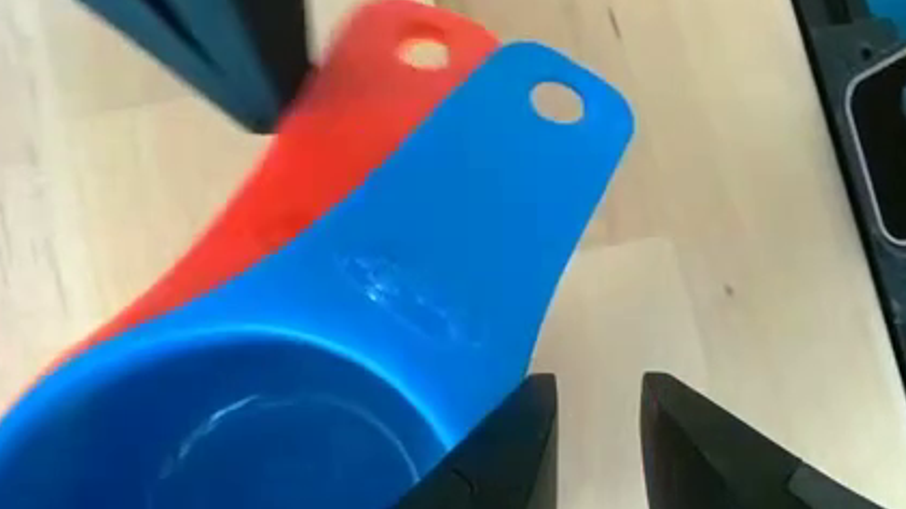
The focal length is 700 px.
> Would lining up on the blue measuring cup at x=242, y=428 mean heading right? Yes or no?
no
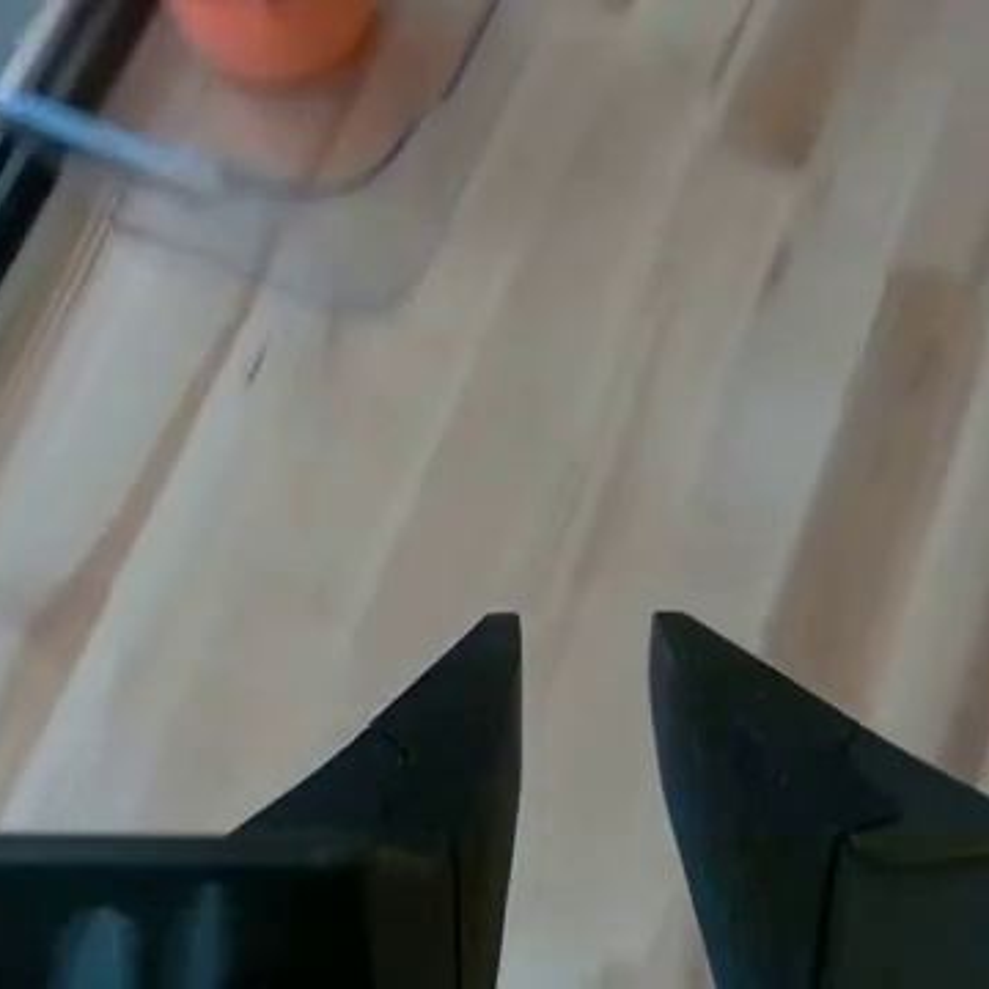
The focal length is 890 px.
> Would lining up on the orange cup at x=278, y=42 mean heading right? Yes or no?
no
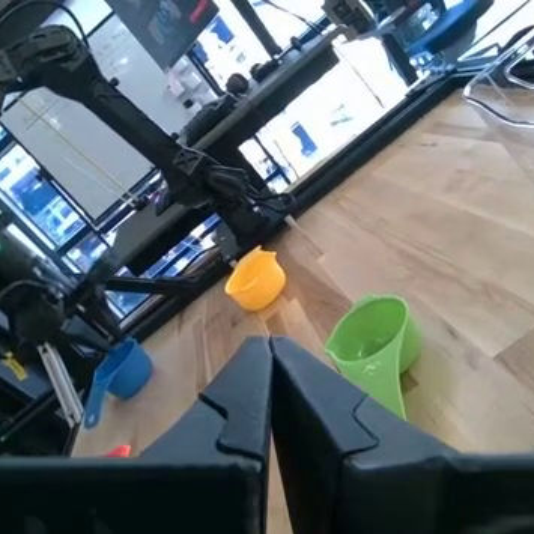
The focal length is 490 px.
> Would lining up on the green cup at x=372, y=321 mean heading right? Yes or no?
yes
